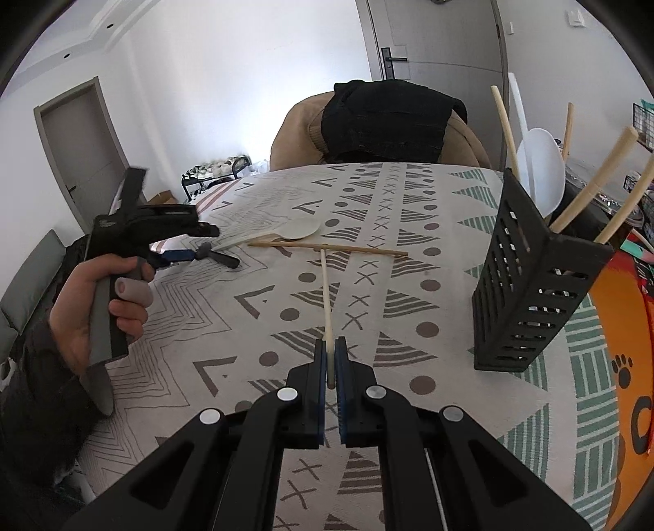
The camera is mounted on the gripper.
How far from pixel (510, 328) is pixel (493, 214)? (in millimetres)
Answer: 230 millimetres or so.
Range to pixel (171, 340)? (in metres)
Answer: About 0.226 metres from the camera.
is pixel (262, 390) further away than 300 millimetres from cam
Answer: no
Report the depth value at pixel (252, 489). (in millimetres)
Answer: Somewhere near 41 millimetres.
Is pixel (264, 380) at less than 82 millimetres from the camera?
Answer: no
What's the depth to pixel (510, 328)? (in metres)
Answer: I'd estimate 0.114 metres.
